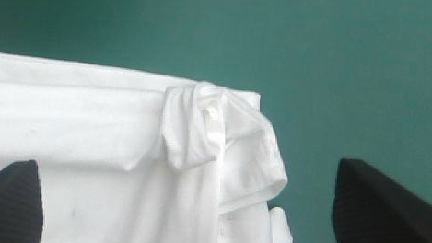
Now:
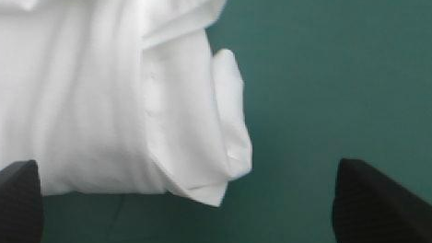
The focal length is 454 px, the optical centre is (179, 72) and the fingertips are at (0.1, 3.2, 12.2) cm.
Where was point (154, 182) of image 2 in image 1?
out of view
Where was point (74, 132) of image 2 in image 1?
out of view
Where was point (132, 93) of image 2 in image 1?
out of view
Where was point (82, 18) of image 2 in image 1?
[167, 180]
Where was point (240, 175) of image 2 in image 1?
out of view
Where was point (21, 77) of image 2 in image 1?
[113, 222]
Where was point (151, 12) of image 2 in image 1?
[225, 183]
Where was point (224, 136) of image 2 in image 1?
out of view
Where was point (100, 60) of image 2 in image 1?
[184, 221]
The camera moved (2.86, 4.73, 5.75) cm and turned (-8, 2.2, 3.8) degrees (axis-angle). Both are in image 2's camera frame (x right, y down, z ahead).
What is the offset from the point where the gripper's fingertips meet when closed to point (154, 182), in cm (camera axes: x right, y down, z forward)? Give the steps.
Same point in image 1: out of view, so can't triangulate
Depth by eye ~ 18.8 cm
Right of the camera = (x - centre x) * depth / focal length = (154 - 179) * 18.8 / 454 = -1.0 cm
Down from the camera = (y - centre y) * depth / focal length = (182 - 72) * 18.8 / 454 = 4.6 cm
Offset = (right, down, depth) - fingertips = (-1.0, 4.6, 18.8) - (0.1, 3.2, 12.2) = (-1.1, 1.4, 6.6) cm
Between the fingers? no
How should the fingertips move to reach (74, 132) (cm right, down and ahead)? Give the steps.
Same point in image 1: out of view, so can't triangulate
Depth by eye ~ 18.6 cm
Right of the camera = (x - centre x) * depth / focal length = (74 - 179) * 18.6 / 454 = -4.3 cm
Down from the camera = (y - centre y) * depth / focal length = (132 - 72) * 18.6 / 454 = 2.5 cm
Offset = (right, down, depth) - fingertips = (-4.3, 2.5, 18.6) - (0.1, 3.2, 12.2) = (-4.4, -0.7, 6.4) cm
Between the fingers? no
